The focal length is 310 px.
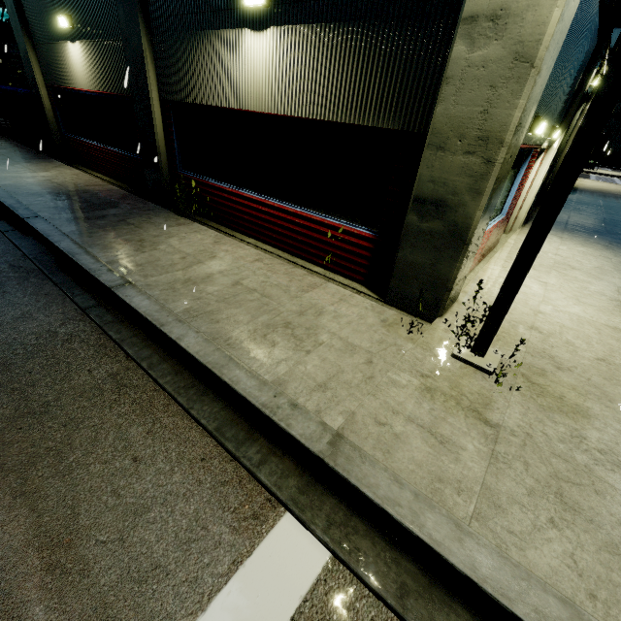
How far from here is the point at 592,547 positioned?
235 centimetres

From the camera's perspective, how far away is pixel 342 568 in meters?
2.30

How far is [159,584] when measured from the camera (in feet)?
6.94

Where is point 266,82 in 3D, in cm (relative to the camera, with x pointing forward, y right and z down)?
(563, -80, -412)

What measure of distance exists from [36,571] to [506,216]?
9.95 metres

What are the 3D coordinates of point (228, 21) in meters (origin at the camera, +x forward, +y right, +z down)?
(5.66, -1.50, -5.27)

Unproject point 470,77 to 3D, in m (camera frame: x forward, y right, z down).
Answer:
(3.64, 1.87, -2.74)

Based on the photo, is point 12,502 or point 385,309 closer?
point 12,502

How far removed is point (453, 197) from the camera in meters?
4.21

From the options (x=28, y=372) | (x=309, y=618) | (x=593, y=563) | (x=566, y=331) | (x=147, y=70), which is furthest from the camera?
(x=147, y=70)

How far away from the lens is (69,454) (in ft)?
9.18

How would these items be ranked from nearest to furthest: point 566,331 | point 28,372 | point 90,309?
point 28,372, point 90,309, point 566,331

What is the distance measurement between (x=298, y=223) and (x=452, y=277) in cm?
321

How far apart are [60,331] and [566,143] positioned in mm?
19785

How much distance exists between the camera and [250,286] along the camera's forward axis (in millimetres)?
5207

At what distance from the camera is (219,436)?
303 centimetres

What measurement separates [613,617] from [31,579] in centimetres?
382

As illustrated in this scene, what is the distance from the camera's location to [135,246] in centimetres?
608

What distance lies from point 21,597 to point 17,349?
2.86m

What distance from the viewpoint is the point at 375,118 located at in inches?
184

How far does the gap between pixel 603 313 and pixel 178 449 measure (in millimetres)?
7294

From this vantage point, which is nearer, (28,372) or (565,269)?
(28,372)
